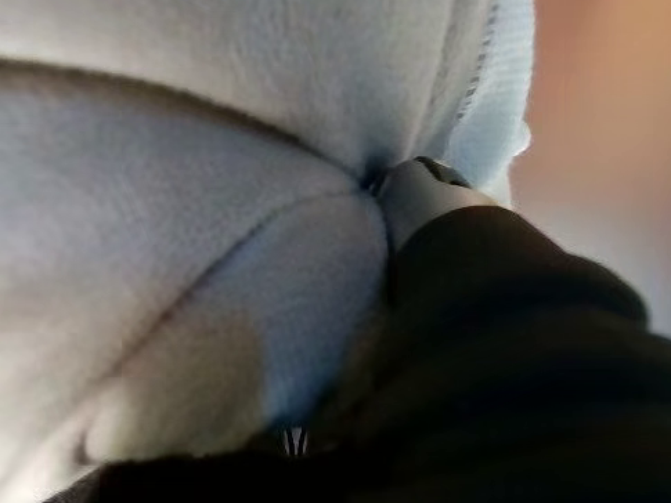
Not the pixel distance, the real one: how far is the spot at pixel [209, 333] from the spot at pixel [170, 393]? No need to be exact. About 1 centimetre
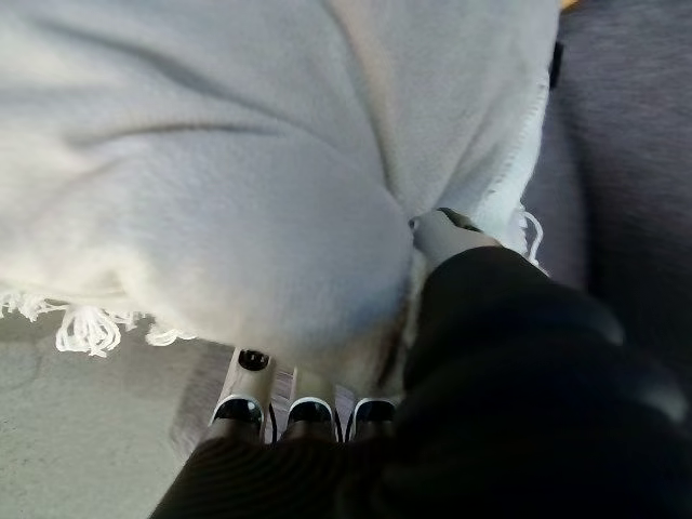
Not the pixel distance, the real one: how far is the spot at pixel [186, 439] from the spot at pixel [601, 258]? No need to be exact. About 77 centimetres
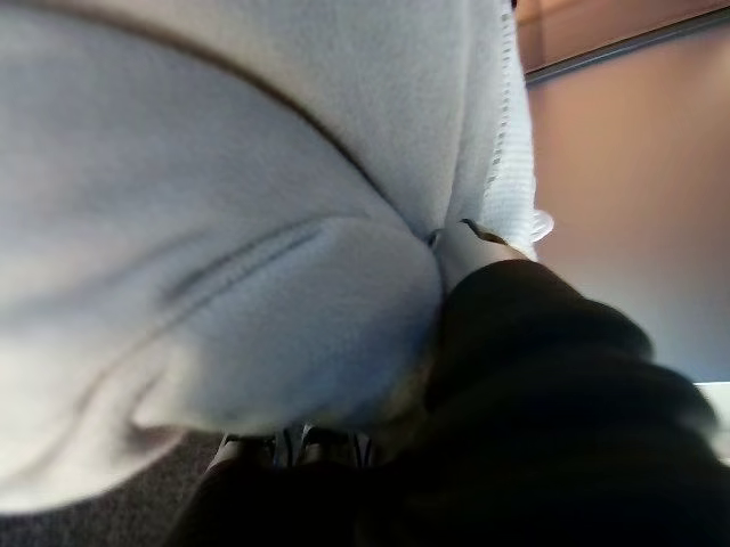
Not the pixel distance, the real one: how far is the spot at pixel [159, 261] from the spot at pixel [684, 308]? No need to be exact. About 73 centimetres
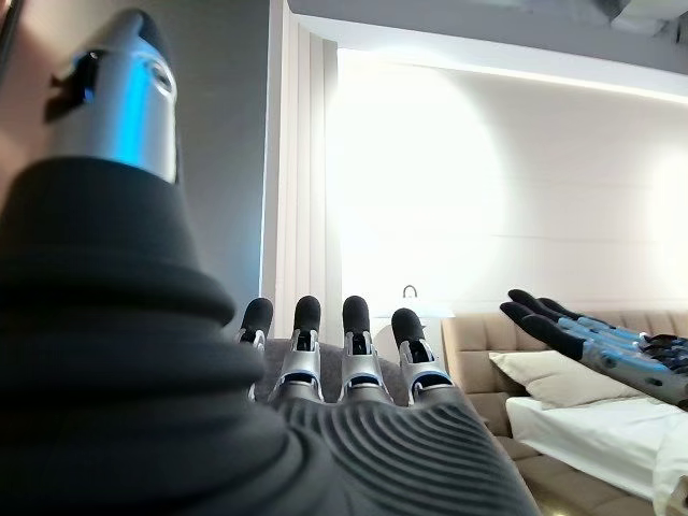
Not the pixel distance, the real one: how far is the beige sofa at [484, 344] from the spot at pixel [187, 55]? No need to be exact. About 201 centimetres
